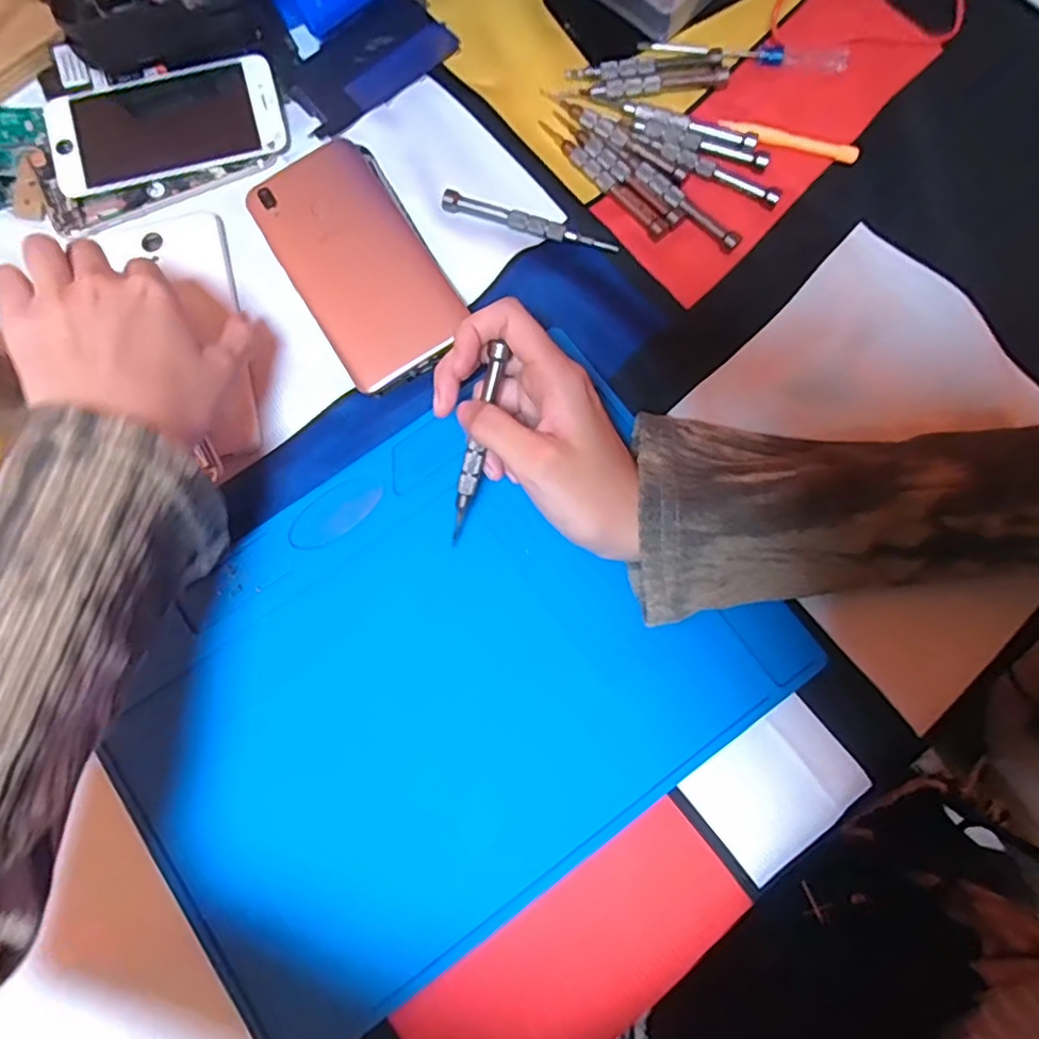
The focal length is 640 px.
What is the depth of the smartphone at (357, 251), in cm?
36.3
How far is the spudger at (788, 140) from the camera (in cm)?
37.8
